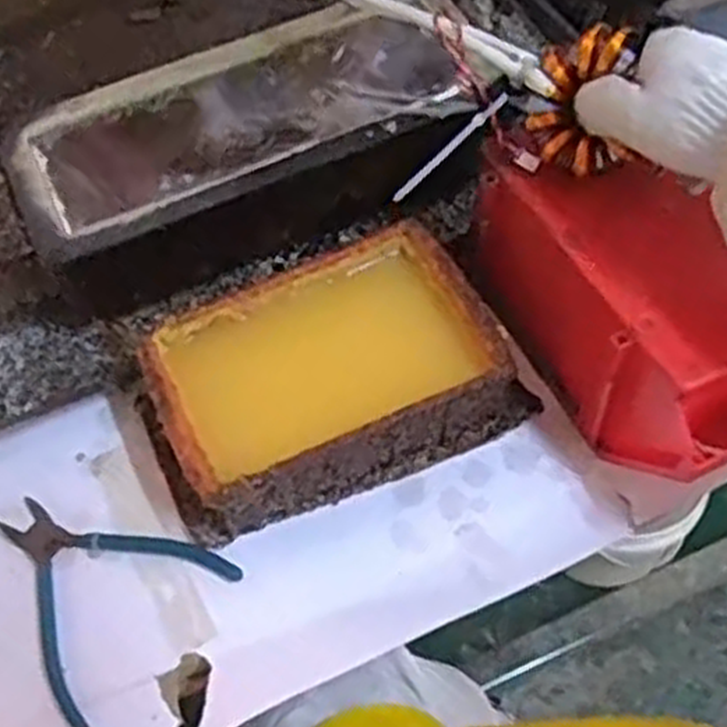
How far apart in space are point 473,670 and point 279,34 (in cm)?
80.8

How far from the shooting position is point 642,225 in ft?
1.91

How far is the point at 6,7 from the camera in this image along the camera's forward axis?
90.5 centimetres

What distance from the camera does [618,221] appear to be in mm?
585

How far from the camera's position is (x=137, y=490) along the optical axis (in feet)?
2.04

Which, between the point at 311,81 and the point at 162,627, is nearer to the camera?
the point at 162,627

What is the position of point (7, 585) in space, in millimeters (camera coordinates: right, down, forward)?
(-214, 134, 585)

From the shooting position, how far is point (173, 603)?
0.58 m

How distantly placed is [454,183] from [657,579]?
720 millimetres

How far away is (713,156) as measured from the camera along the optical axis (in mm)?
482

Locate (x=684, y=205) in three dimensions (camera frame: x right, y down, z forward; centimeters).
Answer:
(18.2, -8.9, 56.5)

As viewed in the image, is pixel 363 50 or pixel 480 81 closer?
pixel 480 81

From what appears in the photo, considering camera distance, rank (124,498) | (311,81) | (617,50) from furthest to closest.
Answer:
(311,81) > (124,498) > (617,50)

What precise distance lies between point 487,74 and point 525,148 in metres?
0.05

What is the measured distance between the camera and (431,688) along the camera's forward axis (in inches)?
32.72

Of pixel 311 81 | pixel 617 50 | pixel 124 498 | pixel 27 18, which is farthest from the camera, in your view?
pixel 27 18

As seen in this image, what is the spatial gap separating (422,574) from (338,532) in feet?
0.19

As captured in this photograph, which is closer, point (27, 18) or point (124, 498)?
point (124, 498)

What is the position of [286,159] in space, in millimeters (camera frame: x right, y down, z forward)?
(-51, -135, 656)

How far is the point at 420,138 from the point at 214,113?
144mm

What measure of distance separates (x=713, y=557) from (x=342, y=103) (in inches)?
33.16

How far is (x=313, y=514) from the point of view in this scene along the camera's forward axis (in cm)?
60.1

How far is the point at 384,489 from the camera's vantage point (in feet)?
2.00
